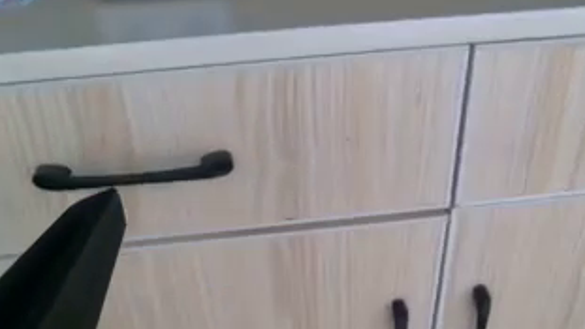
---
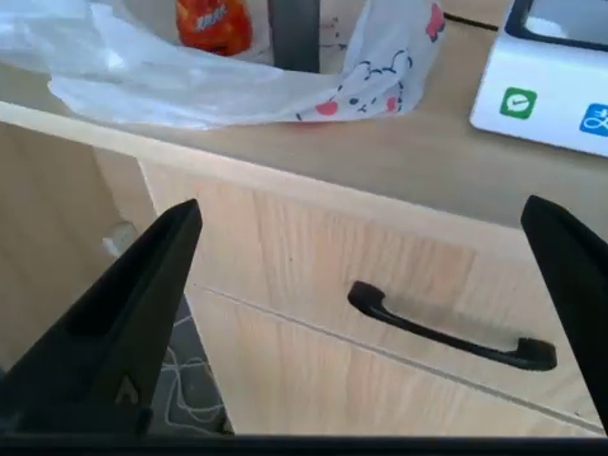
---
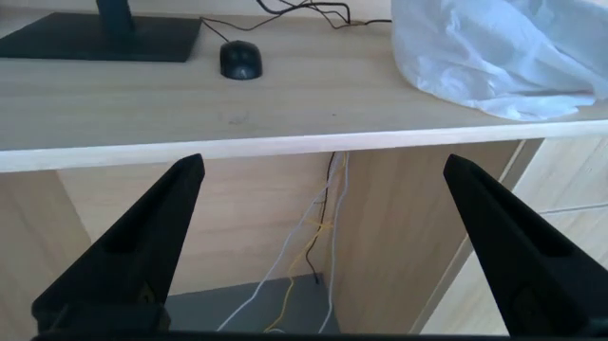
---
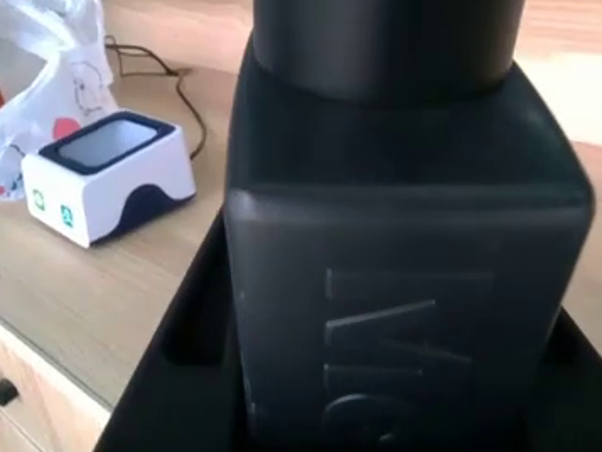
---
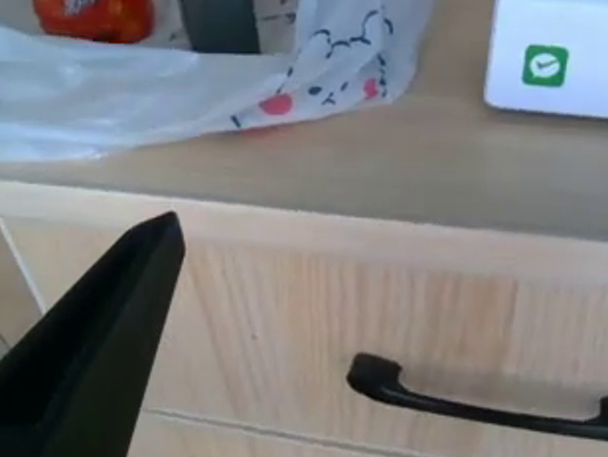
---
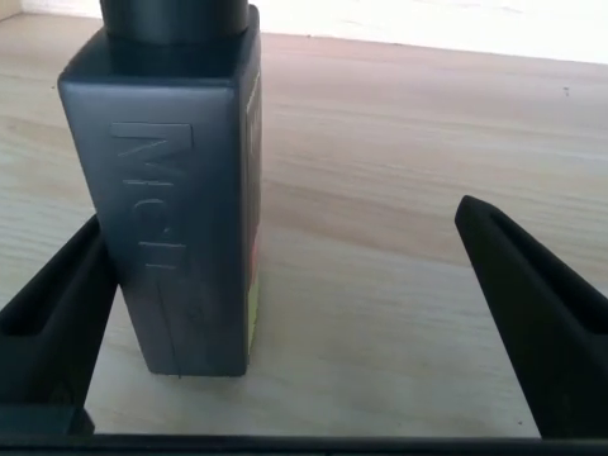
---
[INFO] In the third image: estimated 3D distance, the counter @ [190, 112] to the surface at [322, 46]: 28 cm.
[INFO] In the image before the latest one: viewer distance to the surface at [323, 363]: 32 cm.
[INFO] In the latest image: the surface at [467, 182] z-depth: 23 cm.
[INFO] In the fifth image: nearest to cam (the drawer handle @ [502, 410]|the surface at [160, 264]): The surface at [160, 264].
